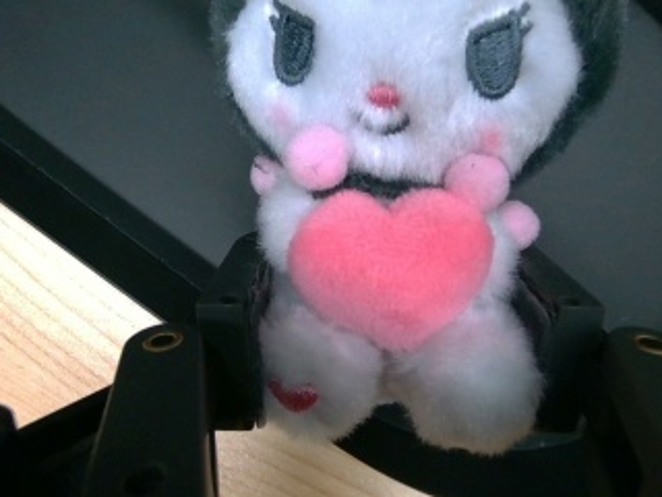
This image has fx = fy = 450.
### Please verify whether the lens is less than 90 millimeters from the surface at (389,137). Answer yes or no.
Yes

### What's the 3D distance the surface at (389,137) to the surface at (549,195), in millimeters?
84 millimeters

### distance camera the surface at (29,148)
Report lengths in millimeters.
130 millimeters

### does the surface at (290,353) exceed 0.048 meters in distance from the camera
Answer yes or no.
Yes

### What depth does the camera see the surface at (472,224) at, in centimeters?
6.4 centimeters

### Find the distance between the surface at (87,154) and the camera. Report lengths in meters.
0.131 meters

